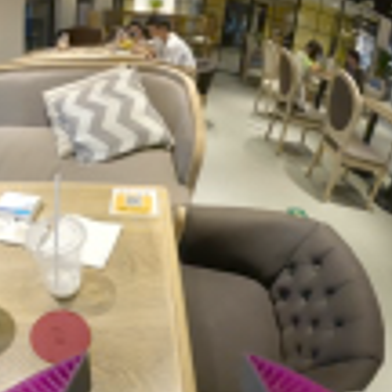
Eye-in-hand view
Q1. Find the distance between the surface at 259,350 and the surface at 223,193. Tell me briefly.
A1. The distance is about 60.0 inches.

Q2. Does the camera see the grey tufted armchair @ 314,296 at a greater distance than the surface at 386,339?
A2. No.

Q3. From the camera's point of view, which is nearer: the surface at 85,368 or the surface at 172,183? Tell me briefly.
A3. Should be the surface at 85,368.

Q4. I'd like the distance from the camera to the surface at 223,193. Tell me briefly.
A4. Its depth is about 86.0 inches.

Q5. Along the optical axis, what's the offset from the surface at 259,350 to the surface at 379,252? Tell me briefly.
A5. The gap is 47.3 inches.

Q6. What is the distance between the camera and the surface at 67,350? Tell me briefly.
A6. It's 14.4 inches away.

